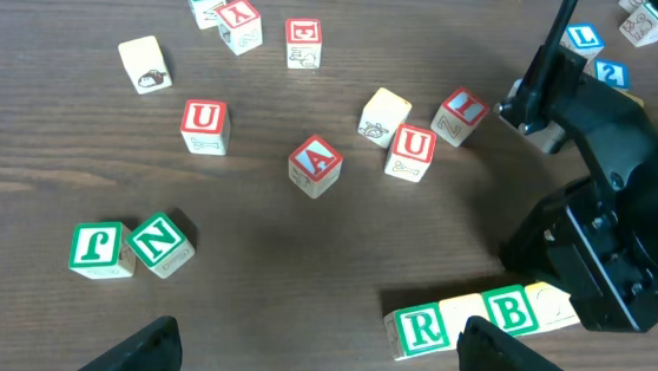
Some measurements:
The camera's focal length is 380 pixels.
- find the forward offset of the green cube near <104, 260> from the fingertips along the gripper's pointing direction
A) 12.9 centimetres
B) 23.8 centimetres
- A
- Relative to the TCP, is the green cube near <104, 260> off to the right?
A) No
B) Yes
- A
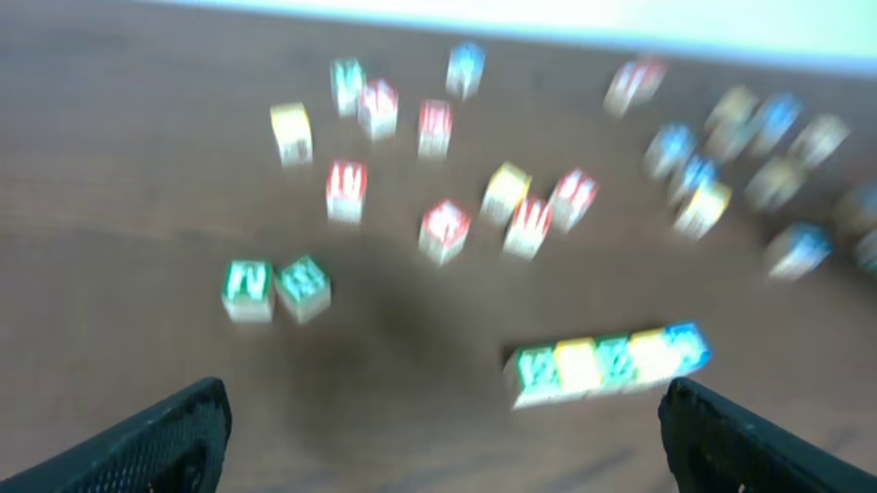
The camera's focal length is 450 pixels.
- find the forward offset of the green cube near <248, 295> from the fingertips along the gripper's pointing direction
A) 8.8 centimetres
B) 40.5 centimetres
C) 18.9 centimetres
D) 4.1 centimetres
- C
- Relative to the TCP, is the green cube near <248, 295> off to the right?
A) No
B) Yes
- A
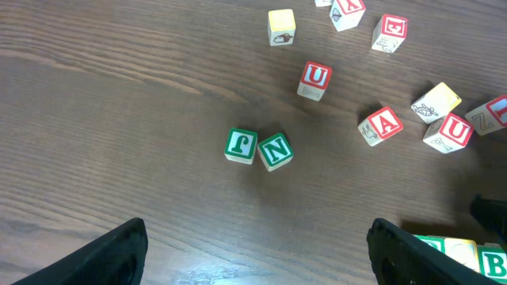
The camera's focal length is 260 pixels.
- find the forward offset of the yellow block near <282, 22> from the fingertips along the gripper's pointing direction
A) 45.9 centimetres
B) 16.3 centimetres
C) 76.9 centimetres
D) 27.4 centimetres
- D
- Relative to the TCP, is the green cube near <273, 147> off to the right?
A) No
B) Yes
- B
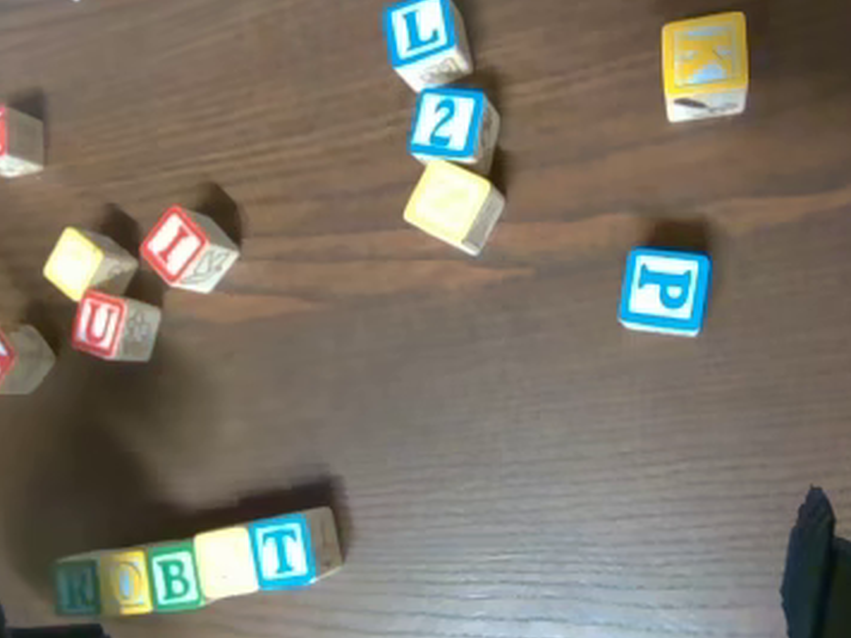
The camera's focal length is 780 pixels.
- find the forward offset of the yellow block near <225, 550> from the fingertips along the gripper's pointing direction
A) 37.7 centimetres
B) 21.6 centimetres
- B
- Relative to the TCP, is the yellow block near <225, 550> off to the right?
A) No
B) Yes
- A
